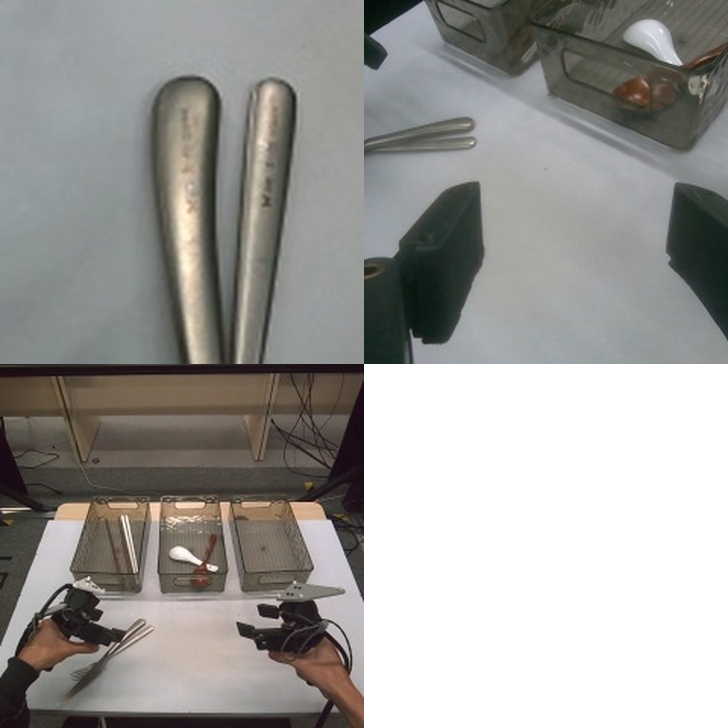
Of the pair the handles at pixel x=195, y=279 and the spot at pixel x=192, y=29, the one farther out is the spot at pixel x=192, y=29.
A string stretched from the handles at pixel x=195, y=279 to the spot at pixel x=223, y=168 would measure three centimetres.
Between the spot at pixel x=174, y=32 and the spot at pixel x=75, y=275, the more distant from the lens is the spot at pixel x=174, y=32.
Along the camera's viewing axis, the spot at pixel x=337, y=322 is seventeen centimetres out.
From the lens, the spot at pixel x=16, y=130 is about seventeen centimetres away.
